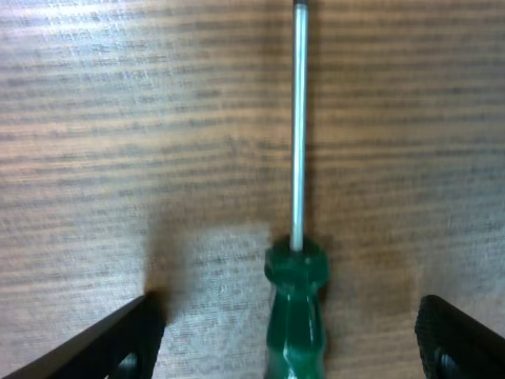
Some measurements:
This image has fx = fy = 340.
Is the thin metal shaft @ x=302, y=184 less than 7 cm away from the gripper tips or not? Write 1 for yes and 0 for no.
1

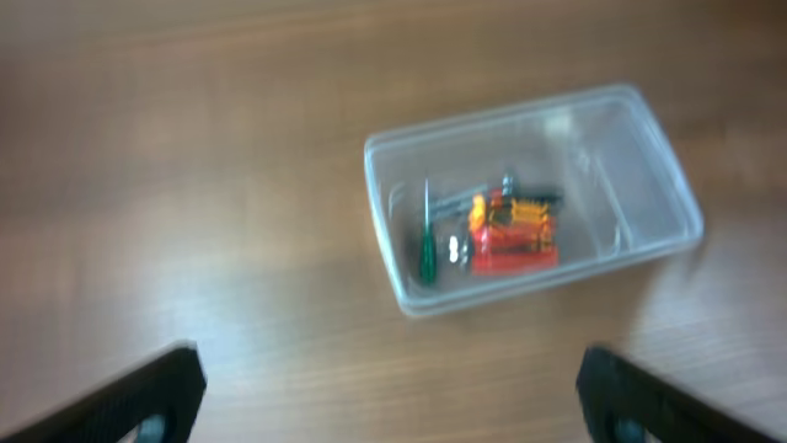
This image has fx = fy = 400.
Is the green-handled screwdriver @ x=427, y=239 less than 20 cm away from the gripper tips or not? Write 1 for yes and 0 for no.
0

